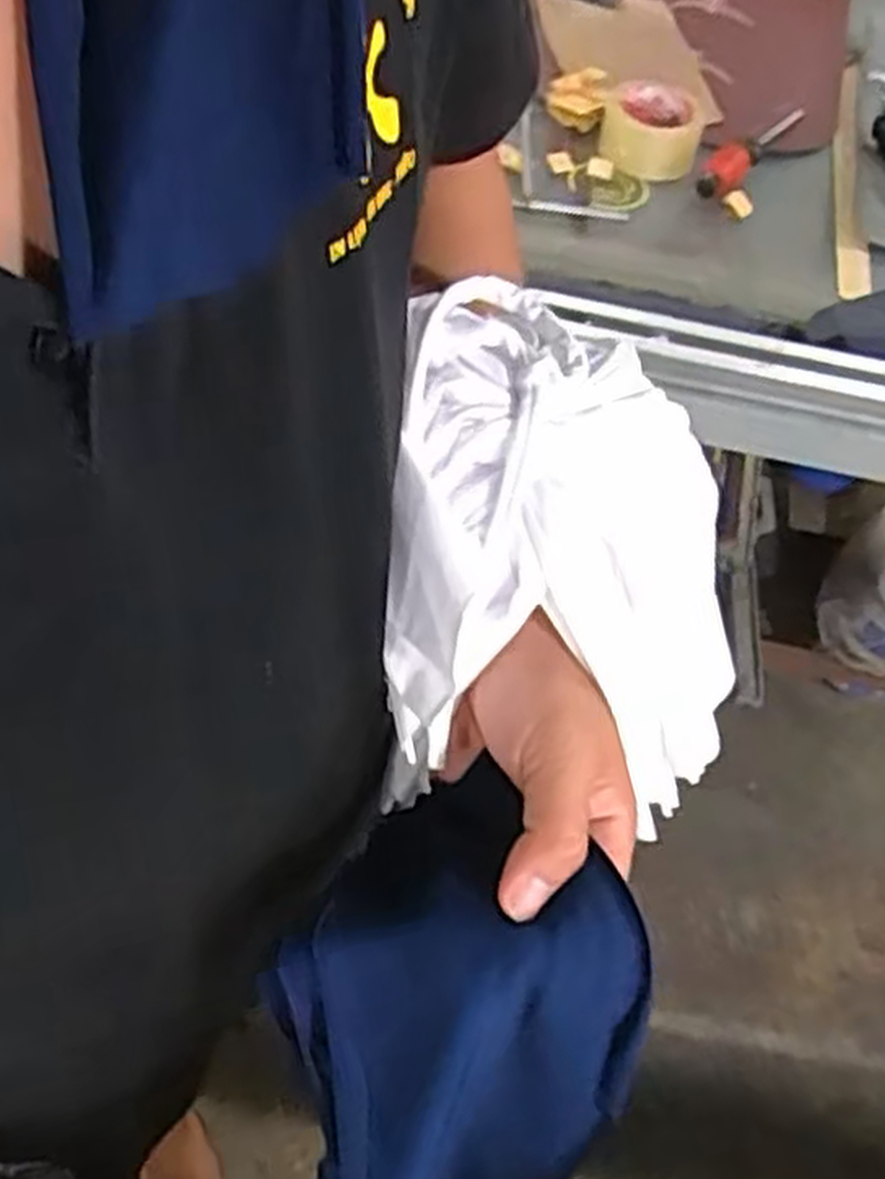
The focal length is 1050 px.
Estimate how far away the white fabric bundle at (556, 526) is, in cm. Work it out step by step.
Endpoints: (457, 281), (425, 792)
Actual size ≈ 19.4 cm
Apparent size = √((457 − 425)² + (792 − 281)²) = 512 px
Distance = focal length × actual size ÷ apparent size = 1050 × 19.4 ÷ 512 = 39.8 cm
